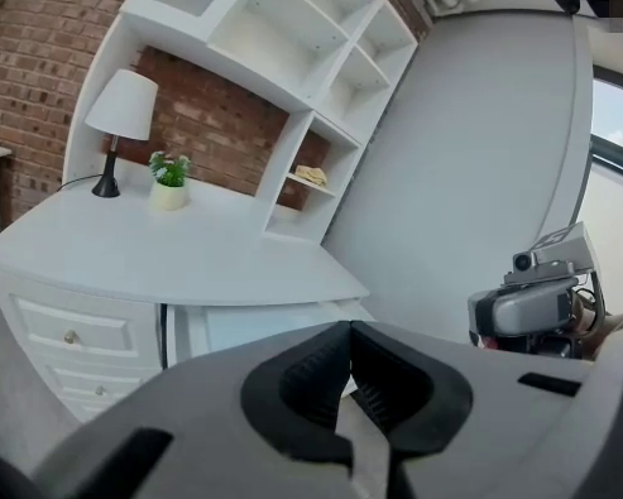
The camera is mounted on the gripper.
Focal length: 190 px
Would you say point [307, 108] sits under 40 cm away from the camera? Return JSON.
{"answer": false}
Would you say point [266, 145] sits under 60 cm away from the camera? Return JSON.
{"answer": false}
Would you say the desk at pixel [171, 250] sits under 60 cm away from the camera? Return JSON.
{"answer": true}
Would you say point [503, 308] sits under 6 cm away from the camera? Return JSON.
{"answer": false}
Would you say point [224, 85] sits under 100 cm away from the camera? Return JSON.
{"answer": true}
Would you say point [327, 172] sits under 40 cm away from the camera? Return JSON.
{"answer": false}
